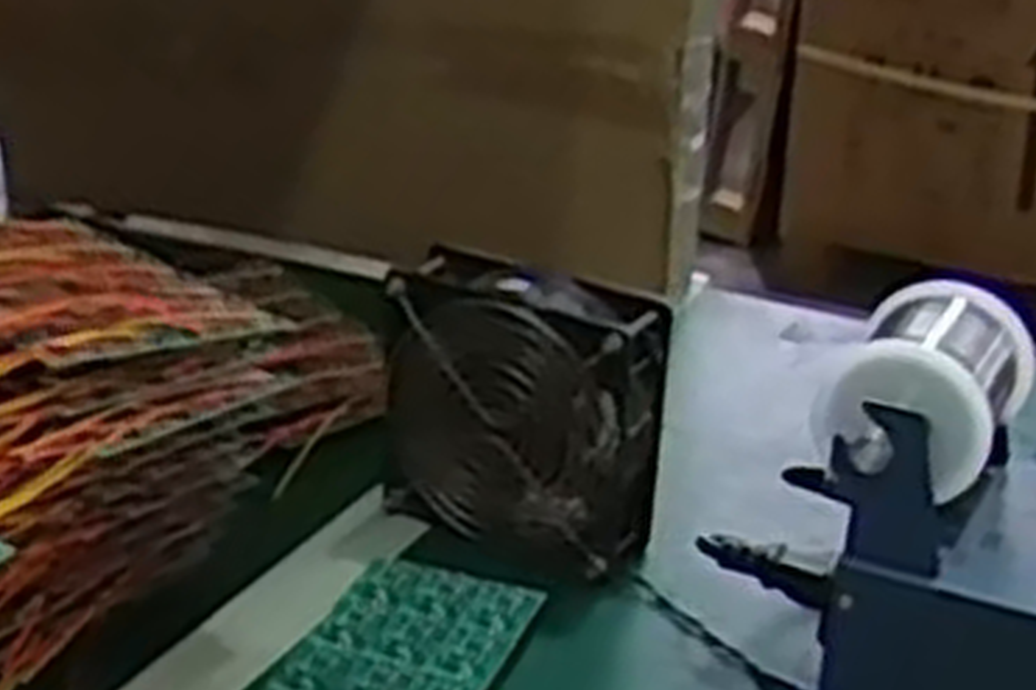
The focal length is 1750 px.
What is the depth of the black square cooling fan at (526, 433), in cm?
76.3
